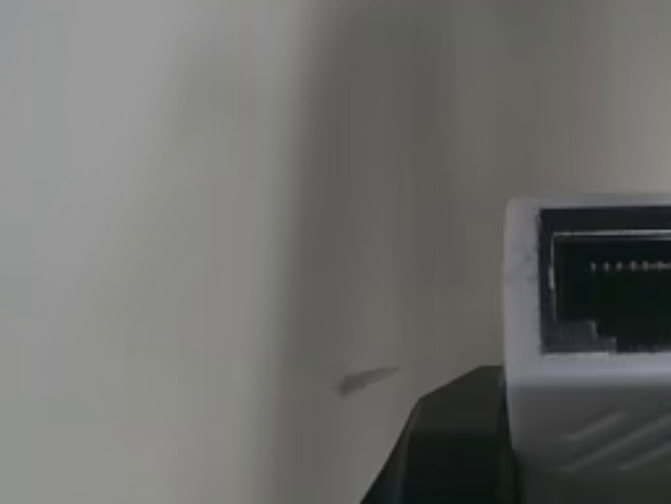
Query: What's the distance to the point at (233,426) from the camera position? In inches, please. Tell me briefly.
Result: Looks like 4.4 inches.
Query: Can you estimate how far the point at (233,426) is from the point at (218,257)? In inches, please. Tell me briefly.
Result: roughly 1.0 inches
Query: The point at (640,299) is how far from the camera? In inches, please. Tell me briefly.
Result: Roughly 3.0 inches from the viewpoint.
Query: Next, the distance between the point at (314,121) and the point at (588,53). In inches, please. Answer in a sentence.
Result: It's about 1.6 inches.
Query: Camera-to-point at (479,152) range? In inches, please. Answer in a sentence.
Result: I'd say 5.3 inches.
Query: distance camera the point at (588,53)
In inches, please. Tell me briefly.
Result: Somewhere near 5.7 inches.
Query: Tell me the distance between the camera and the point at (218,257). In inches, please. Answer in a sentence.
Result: The point at (218,257) sits about 5.1 inches away.
